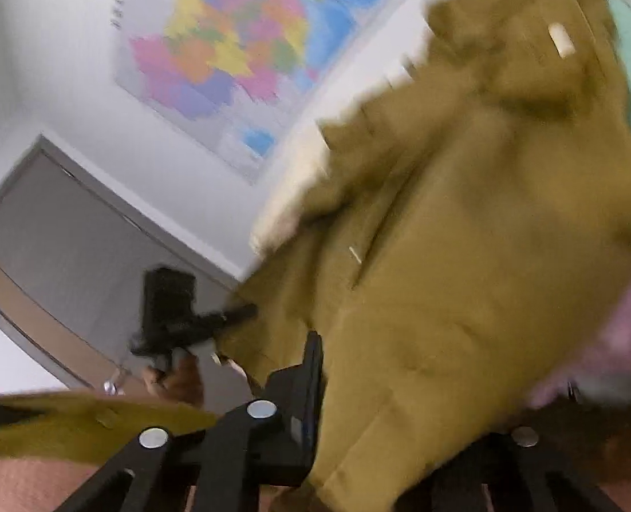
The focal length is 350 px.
1. I'm checking: the surface at (85, 281) further than 3 ft from the camera? True or false?
True.
2. I'm checking: the surface at (48, 321) further than 7.4 ft from the camera? True or false?
False.
3. I'm checking: the surface at (177, 237) further than 2.3 ft from the camera? True or false?
True.
4. I'm checking: the surface at (377, 394) further than 0.2 ft from the camera? True or false?
True.
5. I'm checking: the surface at (44, 153) further than 11 ft from the camera? True or false?
False.
6. I'm checking: the surface at (249, 465) further than 0.5 ft from the camera? True or false?
False.
7. In three-dimensional space, how far apart are the surface at (44, 153) and the surface at (377, 394)? A rough figure will do.
~7 ft.
